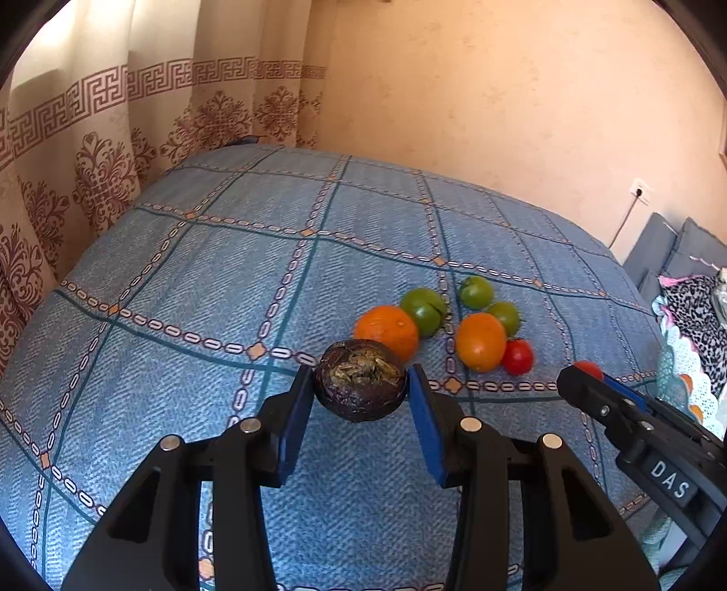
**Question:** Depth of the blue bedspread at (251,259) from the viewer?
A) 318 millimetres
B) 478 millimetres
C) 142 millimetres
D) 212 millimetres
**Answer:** D)

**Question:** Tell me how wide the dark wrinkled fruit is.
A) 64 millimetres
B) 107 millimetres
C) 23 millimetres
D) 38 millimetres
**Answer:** D)

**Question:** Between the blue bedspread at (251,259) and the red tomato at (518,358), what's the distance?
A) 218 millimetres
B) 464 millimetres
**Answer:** A)

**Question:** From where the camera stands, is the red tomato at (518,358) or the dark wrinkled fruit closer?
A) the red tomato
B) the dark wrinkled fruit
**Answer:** B)

